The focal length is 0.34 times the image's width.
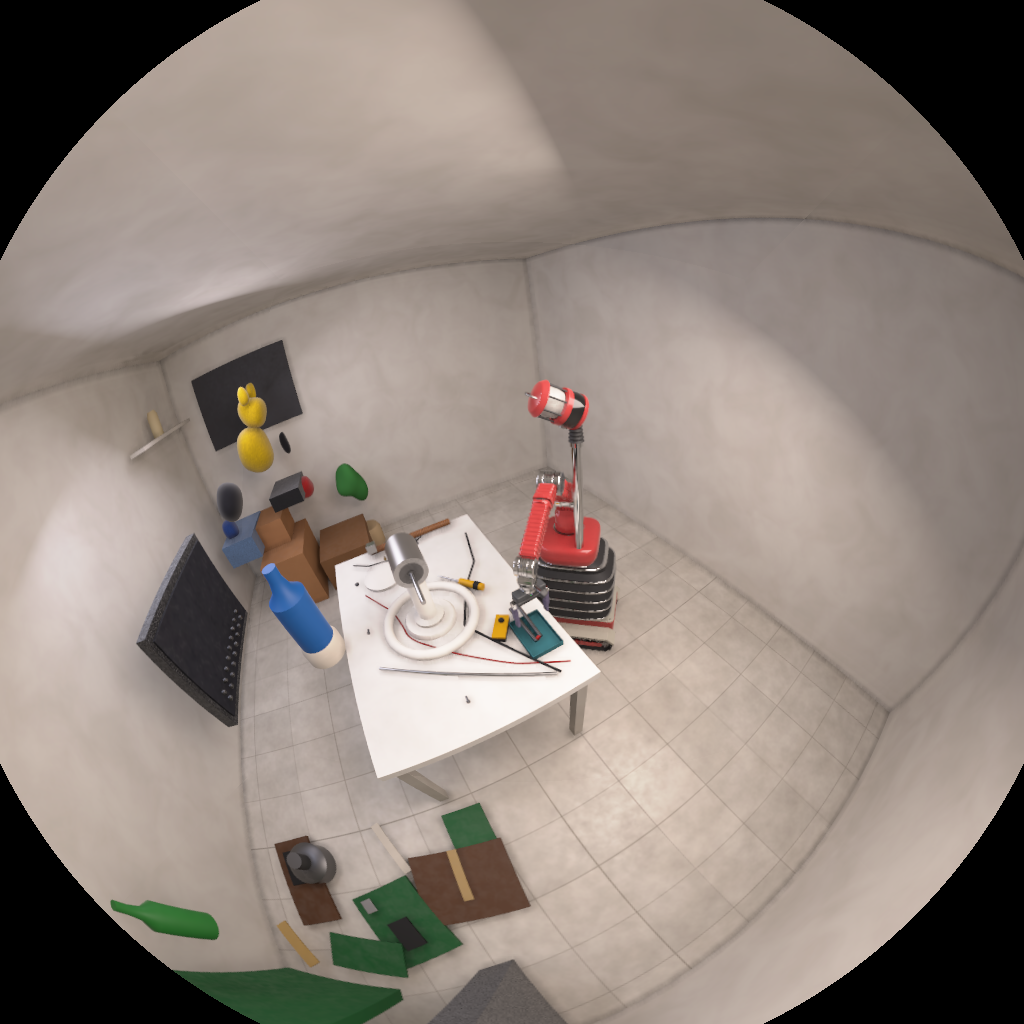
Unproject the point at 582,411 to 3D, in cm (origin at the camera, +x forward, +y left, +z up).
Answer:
(130.1, -27.9, 39.7)

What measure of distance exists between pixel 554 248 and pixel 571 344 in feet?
3.276

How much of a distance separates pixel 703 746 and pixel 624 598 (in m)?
1.261

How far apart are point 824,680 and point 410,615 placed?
268.5 centimetres

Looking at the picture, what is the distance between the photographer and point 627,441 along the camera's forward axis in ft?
9.597

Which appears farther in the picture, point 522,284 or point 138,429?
point 522,284

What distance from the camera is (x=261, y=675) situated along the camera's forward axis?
206.6 cm

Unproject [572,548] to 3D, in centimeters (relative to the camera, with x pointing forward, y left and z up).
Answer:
(175.5, -31.3, -18.9)

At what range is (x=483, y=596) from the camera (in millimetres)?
1674

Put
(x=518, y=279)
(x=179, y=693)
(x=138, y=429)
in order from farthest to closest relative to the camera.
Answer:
(x=518, y=279) → (x=138, y=429) → (x=179, y=693)

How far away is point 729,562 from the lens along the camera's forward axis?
228.2 cm

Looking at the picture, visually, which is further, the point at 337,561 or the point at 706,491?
the point at 337,561

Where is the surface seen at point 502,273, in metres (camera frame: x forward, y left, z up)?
(3.024, 0.100, 2.513)

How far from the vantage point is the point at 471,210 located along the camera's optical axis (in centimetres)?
128.8

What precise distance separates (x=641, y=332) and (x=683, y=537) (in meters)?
1.715

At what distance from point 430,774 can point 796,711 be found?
224.1 centimetres

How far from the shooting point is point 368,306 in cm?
261.6

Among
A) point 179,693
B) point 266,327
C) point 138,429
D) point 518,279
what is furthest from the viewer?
point 518,279

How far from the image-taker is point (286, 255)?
1.153 metres

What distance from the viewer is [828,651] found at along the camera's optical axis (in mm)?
1527

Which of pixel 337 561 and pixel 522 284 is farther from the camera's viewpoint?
pixel 522 284

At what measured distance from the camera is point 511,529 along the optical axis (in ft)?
11.092

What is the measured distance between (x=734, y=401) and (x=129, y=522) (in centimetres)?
403.8
